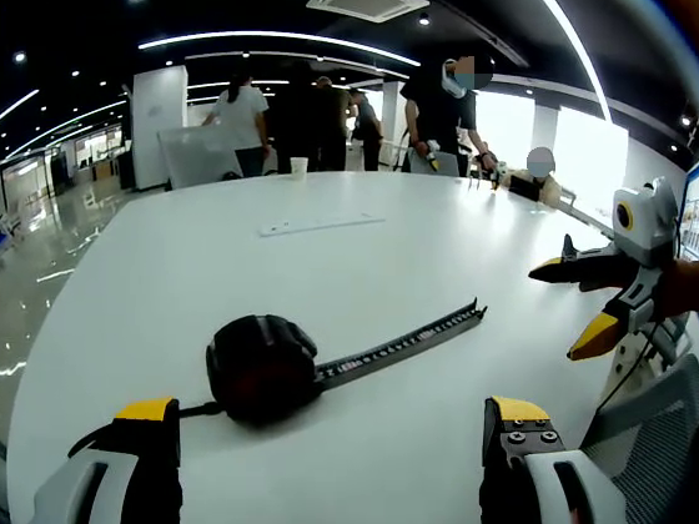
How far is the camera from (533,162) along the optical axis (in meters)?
1.65

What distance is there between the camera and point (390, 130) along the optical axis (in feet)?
18.29

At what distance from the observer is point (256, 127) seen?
179.7 centimetres

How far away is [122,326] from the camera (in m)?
0.26

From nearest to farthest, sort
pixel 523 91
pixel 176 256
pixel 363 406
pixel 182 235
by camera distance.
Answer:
pixel 363 406 → pixel 176 256 → pixel 182 235 → pixel 523 91

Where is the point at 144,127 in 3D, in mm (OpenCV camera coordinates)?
(-3123, -2168, 2734)

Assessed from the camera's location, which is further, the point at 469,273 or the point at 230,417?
the point at 469,273

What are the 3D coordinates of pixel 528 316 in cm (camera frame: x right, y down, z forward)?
(28.9, 8.1, 34.4)

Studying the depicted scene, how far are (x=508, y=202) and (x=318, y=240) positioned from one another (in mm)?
1111

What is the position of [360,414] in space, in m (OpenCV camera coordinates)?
(0.010, 0.134, 0.204)

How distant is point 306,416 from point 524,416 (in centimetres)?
17.6

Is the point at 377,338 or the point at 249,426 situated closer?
the point at 249,426

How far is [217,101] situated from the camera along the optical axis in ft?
5.41

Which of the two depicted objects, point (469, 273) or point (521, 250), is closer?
point (469, 273)

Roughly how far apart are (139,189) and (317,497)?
4710 millimetres

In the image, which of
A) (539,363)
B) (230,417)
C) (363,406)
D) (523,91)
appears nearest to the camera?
(230,417)

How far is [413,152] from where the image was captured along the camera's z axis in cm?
137.6

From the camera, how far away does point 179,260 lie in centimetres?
40.8

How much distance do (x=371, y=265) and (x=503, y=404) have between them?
0.35 m

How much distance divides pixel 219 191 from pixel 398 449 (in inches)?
35.82

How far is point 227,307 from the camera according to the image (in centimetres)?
31.3

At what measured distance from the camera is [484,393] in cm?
22.4

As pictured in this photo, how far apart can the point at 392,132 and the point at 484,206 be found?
17.666 ft
